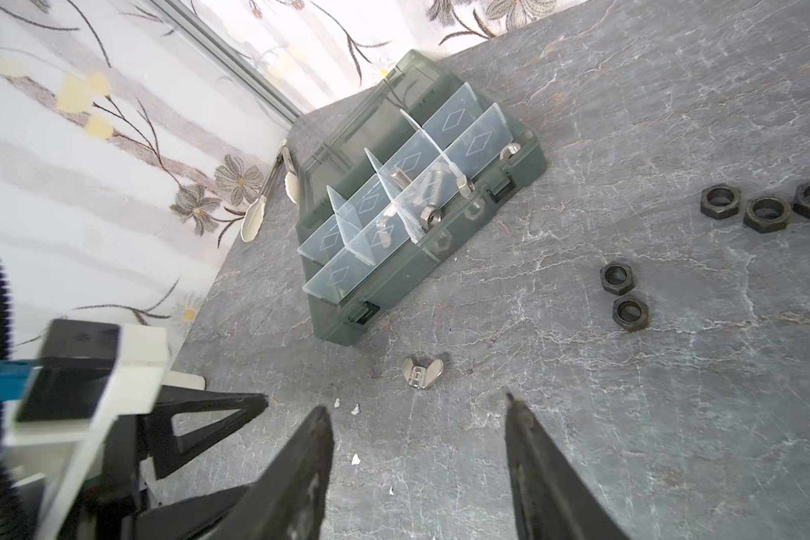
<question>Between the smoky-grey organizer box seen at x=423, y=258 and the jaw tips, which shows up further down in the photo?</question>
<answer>the jaw tips</answer>
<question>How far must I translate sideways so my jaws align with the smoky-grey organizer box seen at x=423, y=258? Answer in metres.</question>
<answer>right by 0.011</answer>
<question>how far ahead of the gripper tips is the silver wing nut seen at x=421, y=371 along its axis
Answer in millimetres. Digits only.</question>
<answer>165</answer>
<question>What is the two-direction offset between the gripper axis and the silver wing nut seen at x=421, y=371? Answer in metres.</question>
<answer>right by 0.008, down by 0.162</answer>
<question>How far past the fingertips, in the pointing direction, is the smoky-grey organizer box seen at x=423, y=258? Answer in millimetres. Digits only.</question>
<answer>239</answer>
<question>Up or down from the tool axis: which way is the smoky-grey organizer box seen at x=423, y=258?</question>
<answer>down</answer>
